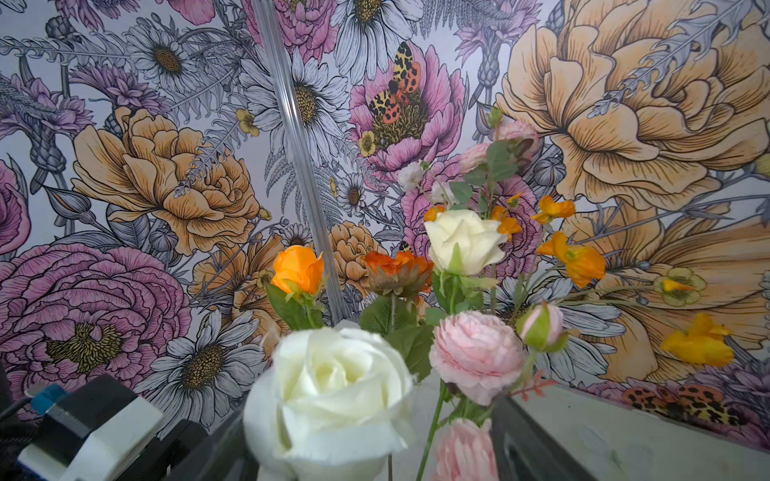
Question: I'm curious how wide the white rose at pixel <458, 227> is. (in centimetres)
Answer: 7.0 cm.

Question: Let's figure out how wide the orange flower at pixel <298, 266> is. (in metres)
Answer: 0.057 m.

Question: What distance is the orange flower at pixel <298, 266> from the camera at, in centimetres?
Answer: 30.6 cm.

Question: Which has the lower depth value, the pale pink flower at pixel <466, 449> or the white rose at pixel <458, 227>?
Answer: The pale pink flower.

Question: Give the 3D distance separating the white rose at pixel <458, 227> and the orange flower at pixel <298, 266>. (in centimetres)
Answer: 17.8 cm.

